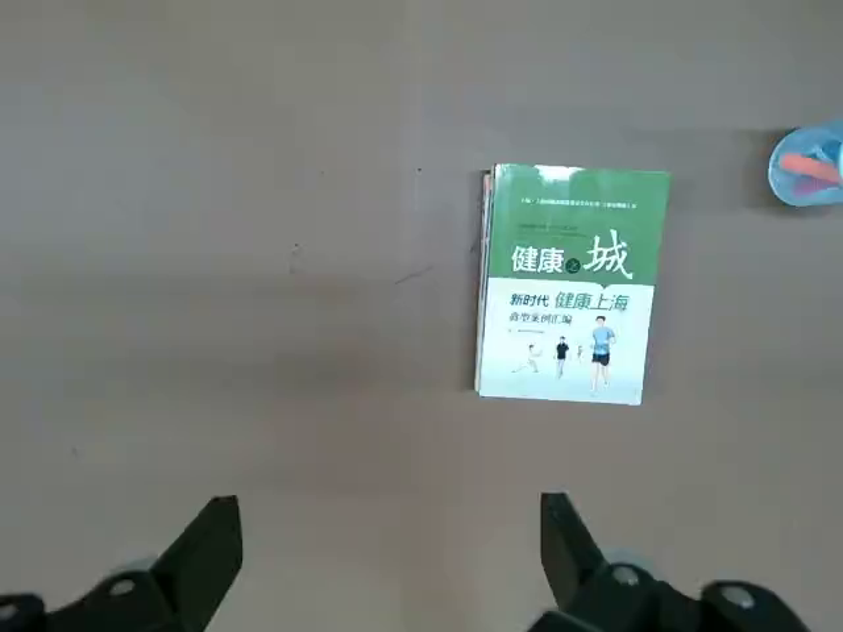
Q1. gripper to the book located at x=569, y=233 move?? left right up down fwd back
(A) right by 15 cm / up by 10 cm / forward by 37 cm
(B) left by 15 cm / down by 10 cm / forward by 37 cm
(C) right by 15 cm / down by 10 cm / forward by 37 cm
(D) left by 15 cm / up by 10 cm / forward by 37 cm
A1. A

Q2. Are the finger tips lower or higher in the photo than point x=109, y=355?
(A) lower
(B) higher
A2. A

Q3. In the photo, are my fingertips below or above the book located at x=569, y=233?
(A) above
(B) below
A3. B

